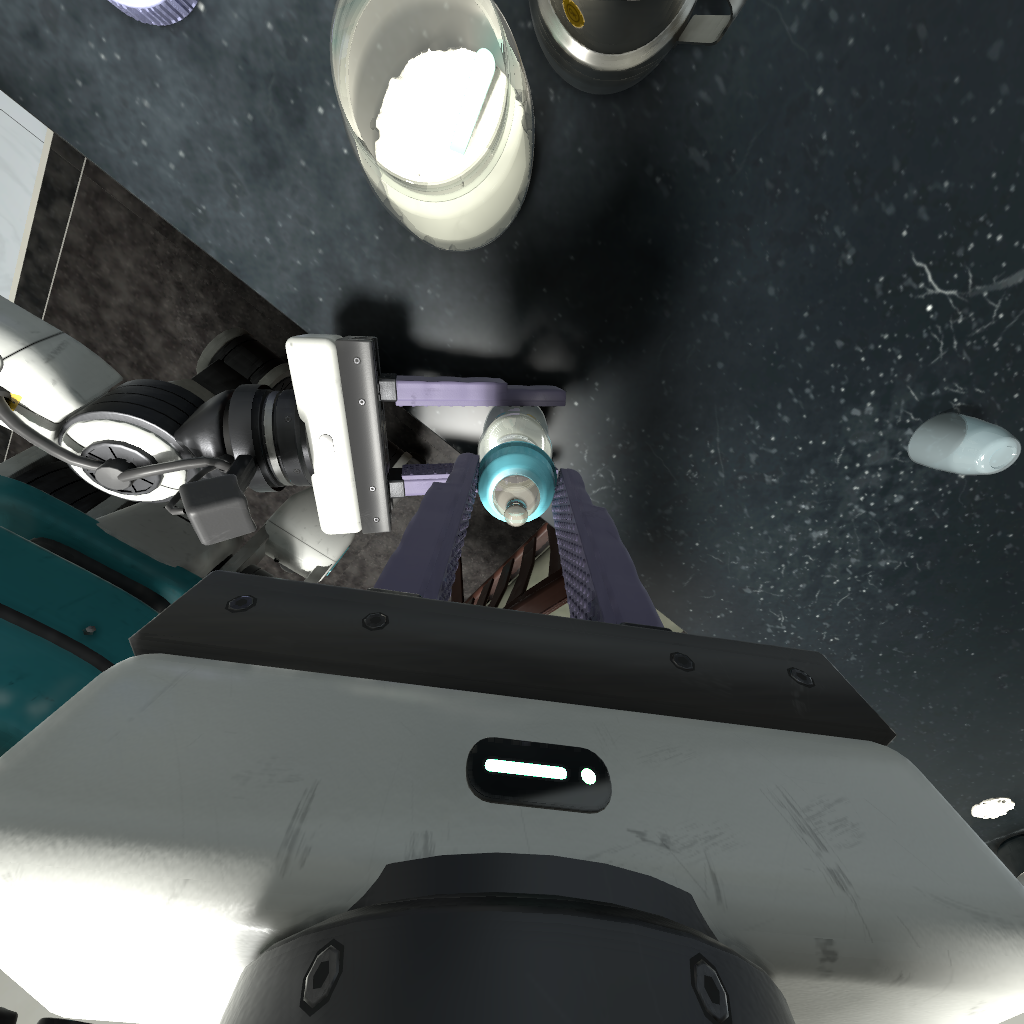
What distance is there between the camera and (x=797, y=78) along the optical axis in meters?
0.227

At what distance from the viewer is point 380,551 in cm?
134.6

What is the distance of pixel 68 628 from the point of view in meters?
0.287

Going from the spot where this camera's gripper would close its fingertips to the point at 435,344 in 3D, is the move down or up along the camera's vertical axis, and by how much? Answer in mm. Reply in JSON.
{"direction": "up", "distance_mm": 112}

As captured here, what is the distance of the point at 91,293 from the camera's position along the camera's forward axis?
3.309 feet

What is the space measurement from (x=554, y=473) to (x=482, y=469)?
0.039m

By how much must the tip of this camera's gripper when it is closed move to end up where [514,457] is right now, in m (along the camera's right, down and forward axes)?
(-0.001, -0.011, -0.018)

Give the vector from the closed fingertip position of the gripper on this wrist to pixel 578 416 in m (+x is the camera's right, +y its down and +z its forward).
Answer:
(0.052, -0.063, 0.109)

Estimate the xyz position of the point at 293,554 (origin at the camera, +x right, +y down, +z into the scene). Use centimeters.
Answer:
(-34.7, 6.7, 61.0)

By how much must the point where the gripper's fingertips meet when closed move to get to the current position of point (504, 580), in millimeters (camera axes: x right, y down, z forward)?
(-18, 154, 567)

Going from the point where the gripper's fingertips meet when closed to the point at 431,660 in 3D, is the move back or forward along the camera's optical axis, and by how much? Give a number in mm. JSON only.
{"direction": "back", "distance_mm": 143}

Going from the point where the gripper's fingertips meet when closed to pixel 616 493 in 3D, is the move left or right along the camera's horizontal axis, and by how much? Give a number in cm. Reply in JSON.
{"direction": "right", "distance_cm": 9.2}

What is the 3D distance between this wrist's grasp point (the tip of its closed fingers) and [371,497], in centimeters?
11.7

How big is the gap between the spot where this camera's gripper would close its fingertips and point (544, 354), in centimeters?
13.9

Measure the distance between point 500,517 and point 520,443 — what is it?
0.040 meters

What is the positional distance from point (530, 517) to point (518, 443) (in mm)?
39

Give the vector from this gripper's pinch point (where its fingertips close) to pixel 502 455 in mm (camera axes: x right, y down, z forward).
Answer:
(-7, -12, -16)

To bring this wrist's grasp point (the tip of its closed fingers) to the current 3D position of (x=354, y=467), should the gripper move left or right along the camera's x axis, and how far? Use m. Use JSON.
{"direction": "left", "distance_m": 0.107}

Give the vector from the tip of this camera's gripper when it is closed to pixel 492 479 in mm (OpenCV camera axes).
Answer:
(-12, 0, -17)

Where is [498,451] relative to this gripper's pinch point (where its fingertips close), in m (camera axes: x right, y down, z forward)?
(-0.010, -0.015, -0.009)
